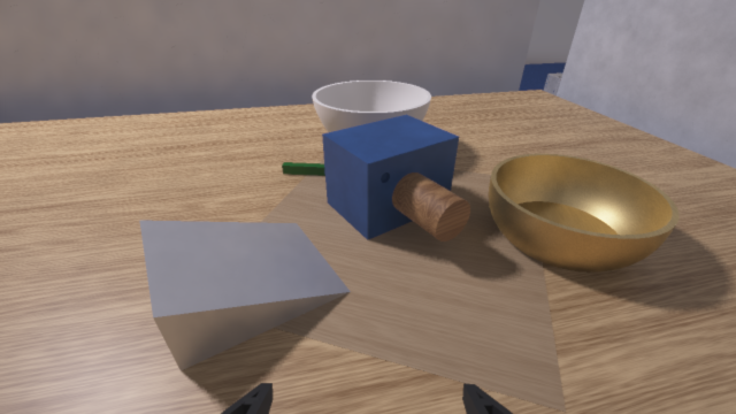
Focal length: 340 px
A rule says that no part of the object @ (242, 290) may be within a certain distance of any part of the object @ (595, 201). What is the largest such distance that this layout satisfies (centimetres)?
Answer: 14.4
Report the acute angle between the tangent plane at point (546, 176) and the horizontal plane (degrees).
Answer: 76
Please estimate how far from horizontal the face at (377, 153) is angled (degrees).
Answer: 1
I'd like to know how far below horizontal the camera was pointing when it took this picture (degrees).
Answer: 33
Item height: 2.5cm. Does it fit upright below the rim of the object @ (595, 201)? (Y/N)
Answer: Y
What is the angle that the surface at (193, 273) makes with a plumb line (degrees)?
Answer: 68
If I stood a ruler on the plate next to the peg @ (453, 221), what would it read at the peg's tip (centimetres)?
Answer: 5.7
